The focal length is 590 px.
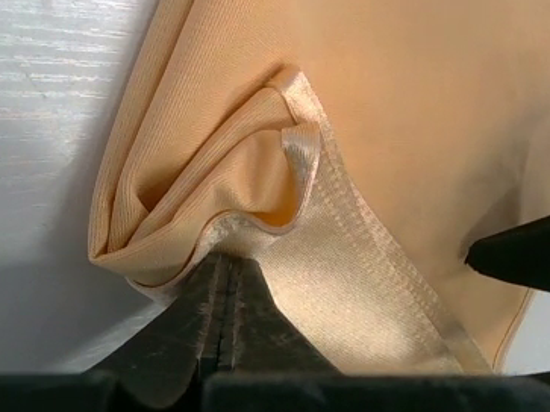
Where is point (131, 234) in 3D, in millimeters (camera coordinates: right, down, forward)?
(-32, 6, 129)

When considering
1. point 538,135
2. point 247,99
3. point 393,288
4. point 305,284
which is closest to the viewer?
point 247,99

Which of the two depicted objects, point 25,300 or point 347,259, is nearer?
point 25,300

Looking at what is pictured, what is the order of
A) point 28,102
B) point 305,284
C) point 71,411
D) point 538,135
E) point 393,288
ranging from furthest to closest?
point 538,135 > point 393,288 > point 305,284 > point 28,102 > point 71,411

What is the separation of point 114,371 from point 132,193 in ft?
0.182

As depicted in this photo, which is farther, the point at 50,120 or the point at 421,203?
the point at 421,203

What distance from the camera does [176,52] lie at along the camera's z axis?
0.414ft

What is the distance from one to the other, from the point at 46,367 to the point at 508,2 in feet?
0.595

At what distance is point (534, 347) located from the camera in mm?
328

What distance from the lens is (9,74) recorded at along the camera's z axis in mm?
107

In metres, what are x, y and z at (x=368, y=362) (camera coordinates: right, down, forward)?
(0.032, 0.053, 0.202)

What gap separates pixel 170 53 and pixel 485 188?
149mm

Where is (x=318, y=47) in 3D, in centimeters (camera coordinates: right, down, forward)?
(1.1, -4.1, 15.3)

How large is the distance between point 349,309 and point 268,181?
63mm

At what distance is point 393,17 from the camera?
0.549 feet

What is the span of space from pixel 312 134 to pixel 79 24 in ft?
0.199

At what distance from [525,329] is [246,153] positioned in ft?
0.765

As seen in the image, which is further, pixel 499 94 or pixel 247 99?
pixel 499 94

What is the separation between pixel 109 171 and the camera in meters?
0.124

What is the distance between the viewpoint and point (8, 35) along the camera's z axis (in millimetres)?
105

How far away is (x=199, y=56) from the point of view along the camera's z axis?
12.9 centimetres

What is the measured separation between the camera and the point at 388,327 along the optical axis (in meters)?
0.203

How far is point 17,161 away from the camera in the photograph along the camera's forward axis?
0.372ft
